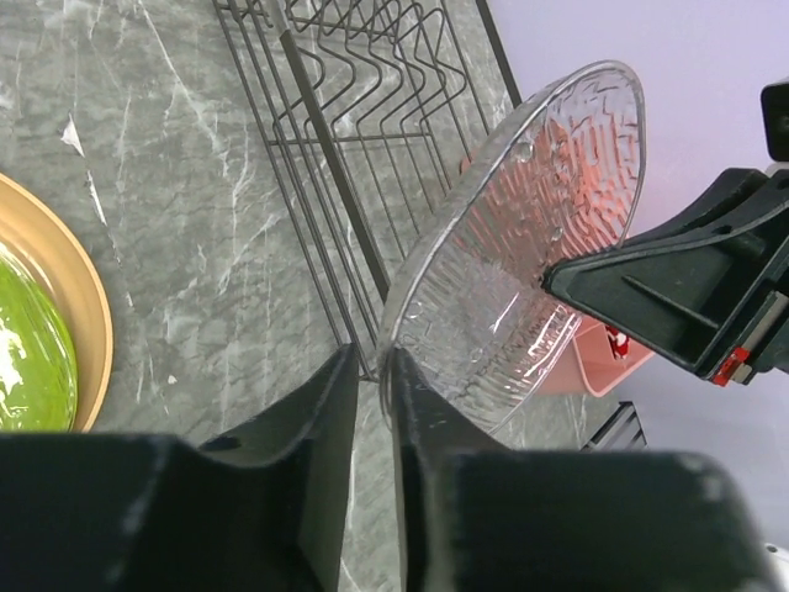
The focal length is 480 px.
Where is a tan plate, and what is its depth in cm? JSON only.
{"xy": [33, 233], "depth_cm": 25.1}
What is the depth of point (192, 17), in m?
0.367
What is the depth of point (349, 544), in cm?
36.1
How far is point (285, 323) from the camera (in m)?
0.365
